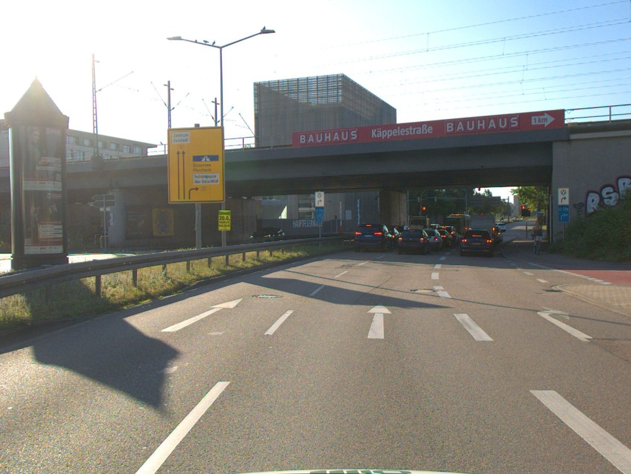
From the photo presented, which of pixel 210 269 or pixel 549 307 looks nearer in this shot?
pixel 549 307

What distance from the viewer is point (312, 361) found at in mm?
7697

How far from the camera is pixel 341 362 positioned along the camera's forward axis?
24.9ft

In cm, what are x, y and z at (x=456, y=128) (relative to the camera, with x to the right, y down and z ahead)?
(875, -639, 3919)

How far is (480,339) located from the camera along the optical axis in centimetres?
929

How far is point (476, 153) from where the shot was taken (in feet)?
134

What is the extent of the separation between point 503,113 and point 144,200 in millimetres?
33413

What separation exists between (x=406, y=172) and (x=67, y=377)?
3880cm

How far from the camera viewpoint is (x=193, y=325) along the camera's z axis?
1029 centimetres

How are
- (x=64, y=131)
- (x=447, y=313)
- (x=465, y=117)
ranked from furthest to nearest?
(x=465, y=117), (x=64, y=131), (x=447, y=313)

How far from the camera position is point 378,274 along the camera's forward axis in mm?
22439

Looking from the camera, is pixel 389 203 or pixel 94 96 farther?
pixel 389 203

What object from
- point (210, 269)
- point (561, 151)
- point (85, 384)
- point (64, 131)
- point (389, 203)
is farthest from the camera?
point (389, 203)

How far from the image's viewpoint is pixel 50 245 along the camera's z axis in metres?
18.1

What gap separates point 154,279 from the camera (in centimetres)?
1669

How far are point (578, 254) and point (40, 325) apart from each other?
90.1ft

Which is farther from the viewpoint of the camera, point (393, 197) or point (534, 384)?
point (393, 197)

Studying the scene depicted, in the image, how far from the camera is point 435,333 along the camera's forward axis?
9918mm

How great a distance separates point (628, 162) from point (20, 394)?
117 ft

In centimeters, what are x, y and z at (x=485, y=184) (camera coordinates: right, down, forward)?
(1669, -493, 6220)

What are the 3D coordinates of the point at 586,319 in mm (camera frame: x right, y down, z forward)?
(4822, 1400, 11265)

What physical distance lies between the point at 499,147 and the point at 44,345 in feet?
118

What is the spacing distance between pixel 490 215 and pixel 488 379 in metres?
45.2
